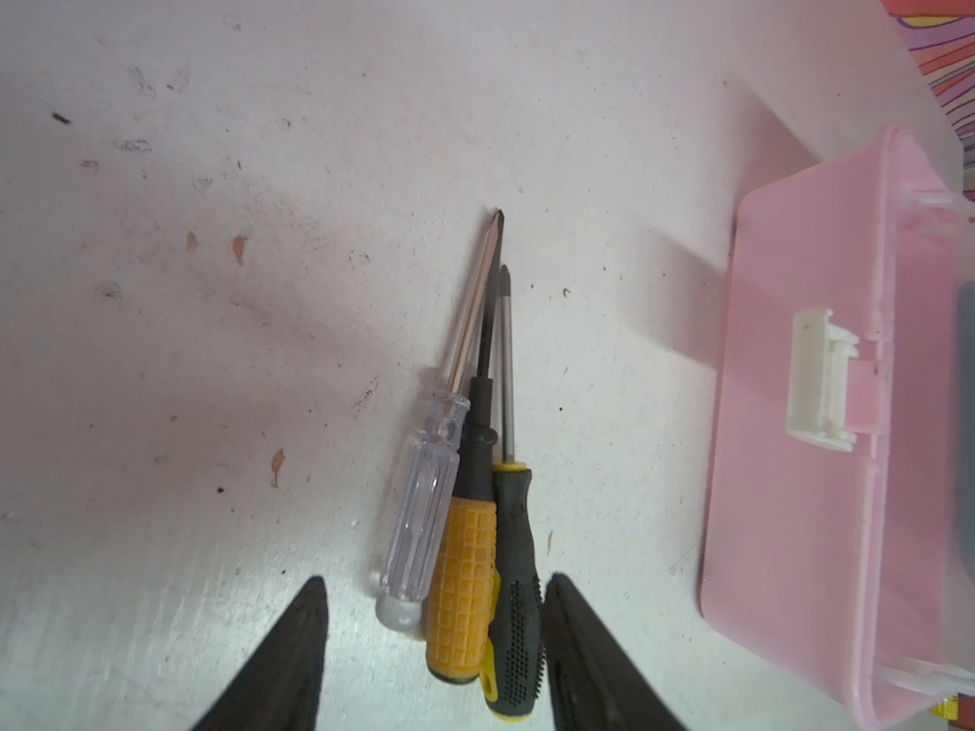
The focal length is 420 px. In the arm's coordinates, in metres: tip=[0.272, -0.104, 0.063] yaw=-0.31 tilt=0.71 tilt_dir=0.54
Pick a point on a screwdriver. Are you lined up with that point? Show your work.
Screwdriver: at (410, 560)
Where the gripper would land if it went straight down: (348, 533)
Gap right in the image ≈ 0.016 m
Gap up in the image ≈ -0.007 m
Image right, in the arm's axes = (cos(yaw), sin(yaw)) = (cos(-0.31), sin(-0.31)) = (0.952, -0.305)
Image up, in the arm's axes = (-sin(yaw), cos(yaw)) = (0.305, 0.952)
Move = gap right × image right + gap up × image up = 0.016 × (0.952, -0.305) + (-0.007) × (0.305, 0.952) = (0.013, -0.012) m
Goal = tip + move = (0.272, -0.104) + (0.013, -0.012) = (0.285, -0.116) m
Length of the move = √(0.013² + (-0.012)²) = 0.018 m
Lined up (within 0.02 m)? 0.018 < 0.02, so yes
